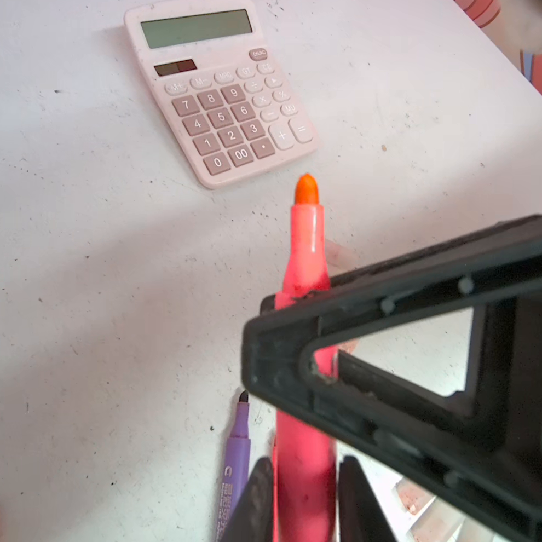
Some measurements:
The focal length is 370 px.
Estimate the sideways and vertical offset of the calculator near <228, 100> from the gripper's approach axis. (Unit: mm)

Move the gripper 61 millimetres left and 69 millimetres up.

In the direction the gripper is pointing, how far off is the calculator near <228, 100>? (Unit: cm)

It's 27.1 centimetres.

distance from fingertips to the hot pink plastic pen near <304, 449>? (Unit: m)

roughly 0.017 metres

